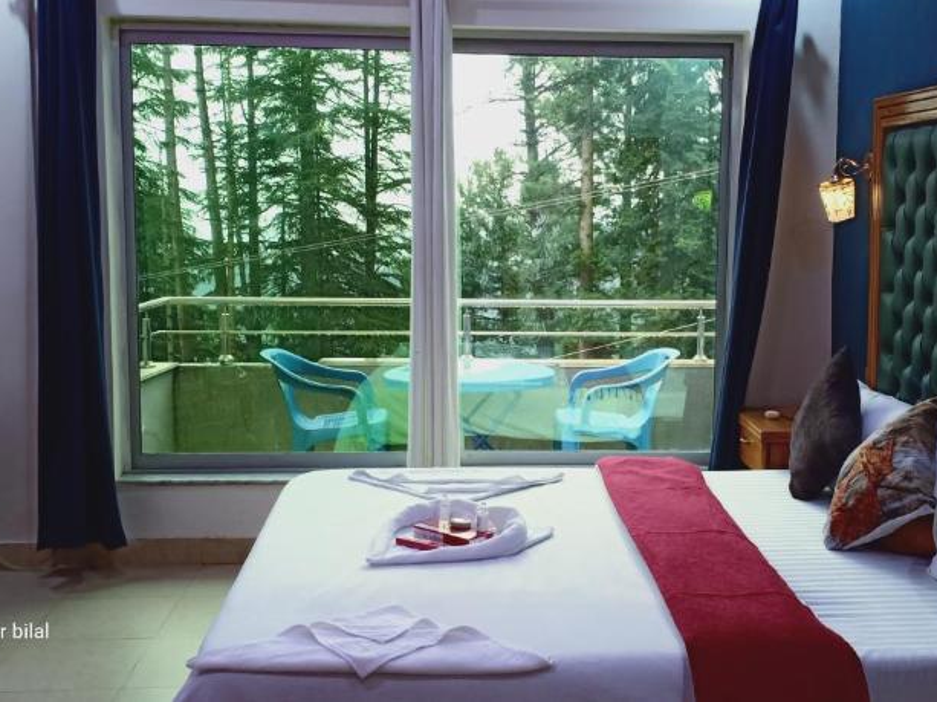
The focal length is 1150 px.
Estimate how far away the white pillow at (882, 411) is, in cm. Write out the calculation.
Edge pixels: (865, 383), (865, 440)
True span ≈ 17.9 cm
Span in pixels = 440 − 383 = 57 px
Distance = focal length × true span ÷ span in pixels = 1150 × 17.9 ÷ 57 = 361.1 cm
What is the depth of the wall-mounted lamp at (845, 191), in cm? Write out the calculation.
Edge pixels: (854, 158), (831, 223)
True span ≈ 24.3 cm
Span in pixels = √((854 − 831)² + (223 − 158)²) = 69 px
Distance = focal length × true span ÷ span in pixels = 1150 × 24.3 ÷ 69 = 405.0 cm
